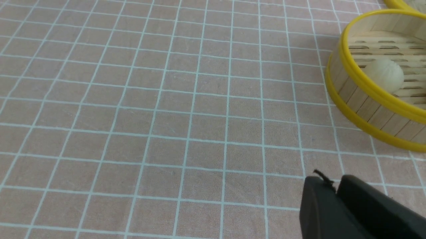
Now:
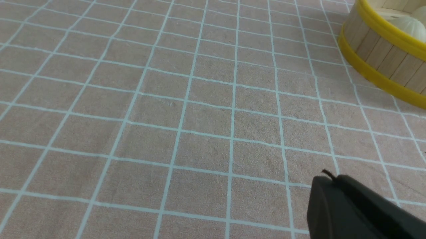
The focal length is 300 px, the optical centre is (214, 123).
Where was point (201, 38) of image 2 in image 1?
[196, 92]
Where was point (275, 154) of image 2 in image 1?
[258, 216]
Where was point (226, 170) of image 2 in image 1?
[217, 237]
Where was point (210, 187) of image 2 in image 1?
out of view
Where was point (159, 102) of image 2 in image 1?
[162, 171]
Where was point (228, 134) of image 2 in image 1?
[219, 199]
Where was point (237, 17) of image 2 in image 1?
[229, 59]
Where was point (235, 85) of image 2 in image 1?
[226, 143]
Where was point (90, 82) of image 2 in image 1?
[104, 158]
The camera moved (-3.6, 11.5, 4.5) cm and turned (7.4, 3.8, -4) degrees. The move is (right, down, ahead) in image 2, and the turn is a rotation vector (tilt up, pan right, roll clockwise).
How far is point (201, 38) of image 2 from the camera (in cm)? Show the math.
Match in image 1: (196, 92)
Lens distortion: small
With the camera's turn undone = (196, 92) rotated by (-7.4, -3.8, 4) degrees = (177, 129)
Shift in y = 129 − 38 = 91 px
Pixels from centre = 129 − 123 = 6 px
Depth = (focal length × move down − pixels from centre × move ahead) / shift = (300 × 11.5 − 6 × 4.5) / 91 = (3450 − 27) / 91 = 3423 / 91 = 37.6 cm
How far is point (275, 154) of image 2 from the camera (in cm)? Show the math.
Match in image 1: (258, 216)
Lens distortion: small
With the camera's turn undone = (258, 216) rotated by (-7.4, -3.8, 4) degrees = (231, 262)
Shift in y = 262 − 154 = 108 px
Pixels from centre = 262 − 123 = 139 px
Depth = (focal length × move down − pixels from centre × move ahead) / shift = (300 × 11.5 − 139 × 4.5) / 108 = (3450 − 625.5) / 108 = 2824.5 / 108 = 26.2 cm
